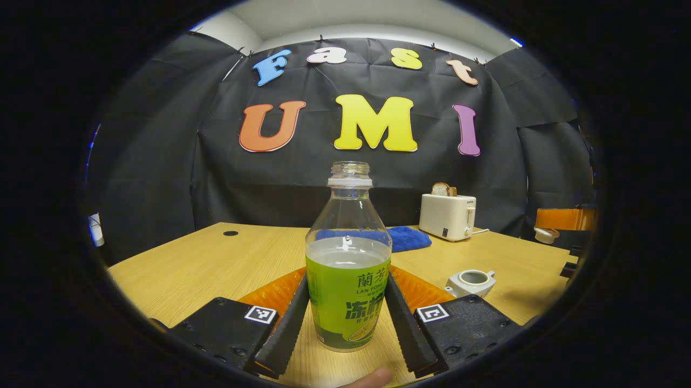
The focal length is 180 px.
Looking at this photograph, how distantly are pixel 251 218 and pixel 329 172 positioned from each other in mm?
383

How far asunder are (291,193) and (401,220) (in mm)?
446

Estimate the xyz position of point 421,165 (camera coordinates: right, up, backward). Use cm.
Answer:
(30.5, 13.8, -62.3)

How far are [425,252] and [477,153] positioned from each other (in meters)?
0.570

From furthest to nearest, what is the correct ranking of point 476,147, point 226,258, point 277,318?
point 476,147 → point 226,258 → point 277,318

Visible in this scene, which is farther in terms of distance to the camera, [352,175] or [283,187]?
[283,187]

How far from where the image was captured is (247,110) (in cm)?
60.6

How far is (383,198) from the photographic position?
62.5 centimetres

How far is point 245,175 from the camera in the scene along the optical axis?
1.958 ft

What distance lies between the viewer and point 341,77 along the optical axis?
606mm

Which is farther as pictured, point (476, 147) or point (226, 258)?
point (476, 147)

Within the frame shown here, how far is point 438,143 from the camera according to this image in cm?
61.6

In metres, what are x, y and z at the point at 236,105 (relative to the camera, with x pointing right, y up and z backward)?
(-0.530, 0.499, -0.593)

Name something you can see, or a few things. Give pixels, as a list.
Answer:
- uncapped clear water bottle (348, 280)
- white teapot (471, 282)
- teapot lid (546, 234)

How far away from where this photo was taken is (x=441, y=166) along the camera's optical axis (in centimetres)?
62.2

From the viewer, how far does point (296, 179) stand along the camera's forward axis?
60.7 cm

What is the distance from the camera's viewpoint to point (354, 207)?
0.108 m

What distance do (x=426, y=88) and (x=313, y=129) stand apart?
0.612 metres
